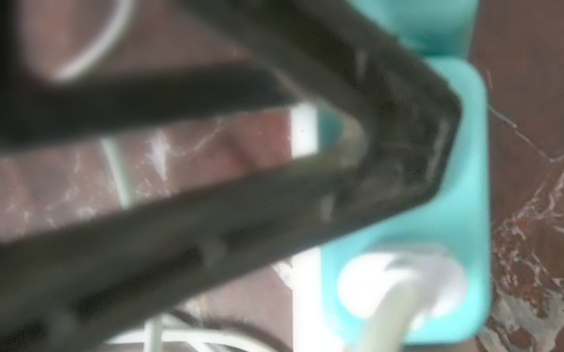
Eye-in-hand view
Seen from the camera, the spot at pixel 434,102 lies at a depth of 6 cm.
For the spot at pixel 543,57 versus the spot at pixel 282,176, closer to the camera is the spot at pixel 282,176.
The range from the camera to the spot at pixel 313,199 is 6 cm.
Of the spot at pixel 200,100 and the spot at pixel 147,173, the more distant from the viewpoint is the spot at pixel 147,173.
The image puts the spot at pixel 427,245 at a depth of 7 cm.
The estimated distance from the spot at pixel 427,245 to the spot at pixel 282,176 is 2 cm.
